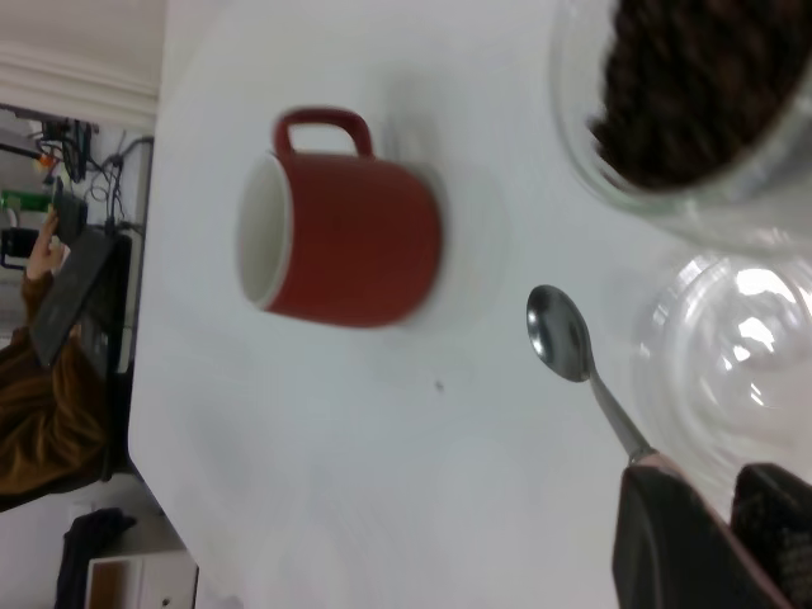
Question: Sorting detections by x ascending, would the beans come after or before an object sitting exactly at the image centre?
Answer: After.

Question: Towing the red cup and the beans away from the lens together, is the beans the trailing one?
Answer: Yes.

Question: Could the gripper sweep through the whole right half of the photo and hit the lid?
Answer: Yes.

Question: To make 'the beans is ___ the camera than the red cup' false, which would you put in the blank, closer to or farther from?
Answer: Farther from.

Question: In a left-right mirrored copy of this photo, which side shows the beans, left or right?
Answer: Left.

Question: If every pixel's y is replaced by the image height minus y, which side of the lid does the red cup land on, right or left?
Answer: Left.

